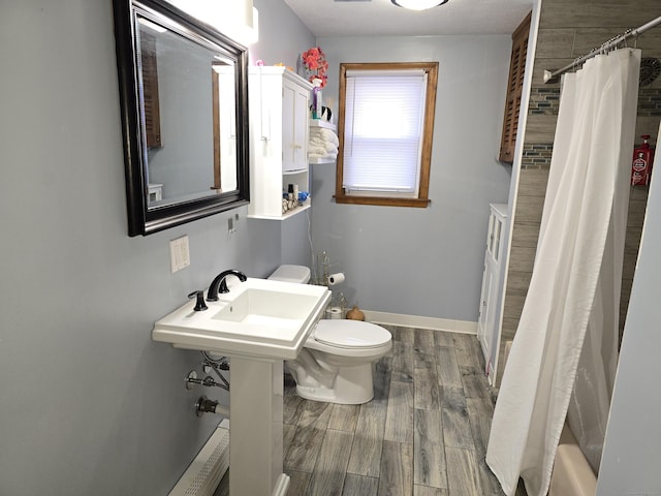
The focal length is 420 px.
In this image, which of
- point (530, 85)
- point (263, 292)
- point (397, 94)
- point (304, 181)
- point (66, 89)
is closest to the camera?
point (66, 89)

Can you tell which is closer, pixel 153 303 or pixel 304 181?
pixel 153 303

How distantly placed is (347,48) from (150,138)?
2352mm

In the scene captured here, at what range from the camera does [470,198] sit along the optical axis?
3322 millimetres

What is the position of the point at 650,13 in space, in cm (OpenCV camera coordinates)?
(163, -119, 216)

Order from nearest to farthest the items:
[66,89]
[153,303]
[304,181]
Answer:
[66,89]
[153,303]
[304,181]

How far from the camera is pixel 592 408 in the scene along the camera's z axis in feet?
6.16

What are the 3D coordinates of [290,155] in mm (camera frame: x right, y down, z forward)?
(-210, -489, 2240)

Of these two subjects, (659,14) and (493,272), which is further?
(493,272)

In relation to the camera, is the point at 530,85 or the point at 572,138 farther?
the point at 530,85

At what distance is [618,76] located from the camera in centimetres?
153

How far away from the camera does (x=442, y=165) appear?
332 centimetres

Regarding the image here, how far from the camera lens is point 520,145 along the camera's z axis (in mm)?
2443

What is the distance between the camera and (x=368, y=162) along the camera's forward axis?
11.3 feet

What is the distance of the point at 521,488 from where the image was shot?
1936mm

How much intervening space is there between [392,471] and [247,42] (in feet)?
6.80

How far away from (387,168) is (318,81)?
1015 mm

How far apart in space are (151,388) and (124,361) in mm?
213

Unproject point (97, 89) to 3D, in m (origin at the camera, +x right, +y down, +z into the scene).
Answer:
(-0.63, -0.43, 1.15)

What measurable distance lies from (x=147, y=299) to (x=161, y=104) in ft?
2.17

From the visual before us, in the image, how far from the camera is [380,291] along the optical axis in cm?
365

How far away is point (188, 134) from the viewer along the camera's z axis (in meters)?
1.64

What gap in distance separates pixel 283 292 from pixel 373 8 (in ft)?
6.17
